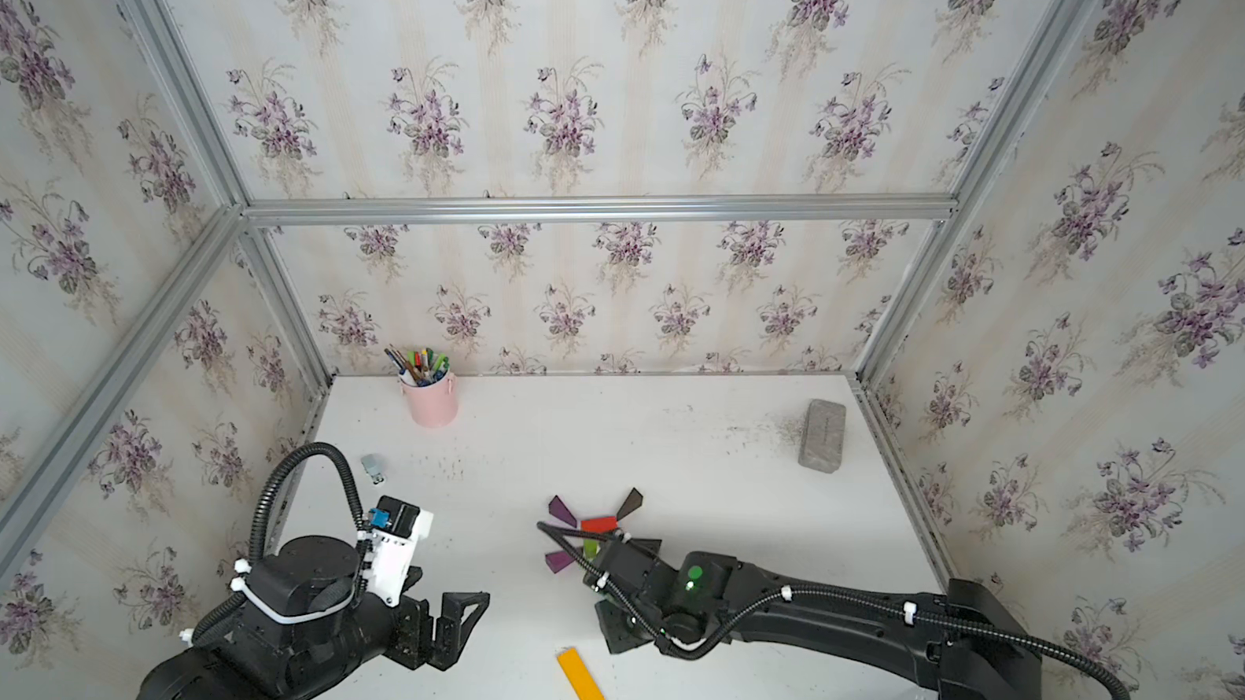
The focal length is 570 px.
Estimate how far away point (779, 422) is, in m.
1.156
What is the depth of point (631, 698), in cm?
81.8
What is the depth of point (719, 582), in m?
0.559
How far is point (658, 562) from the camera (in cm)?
62.3
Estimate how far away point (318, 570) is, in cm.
41.6
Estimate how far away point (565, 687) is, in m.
0.830
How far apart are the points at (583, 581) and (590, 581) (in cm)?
1.5
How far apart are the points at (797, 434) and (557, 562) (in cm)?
54.6
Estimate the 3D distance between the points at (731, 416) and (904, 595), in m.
0.704
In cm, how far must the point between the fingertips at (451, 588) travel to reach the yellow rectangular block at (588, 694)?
32.9
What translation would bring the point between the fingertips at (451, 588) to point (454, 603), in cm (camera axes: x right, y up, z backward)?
2.5, 1.4, 9.9
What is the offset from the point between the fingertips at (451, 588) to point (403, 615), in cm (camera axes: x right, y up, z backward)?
-2.0, 0.4, 10.2
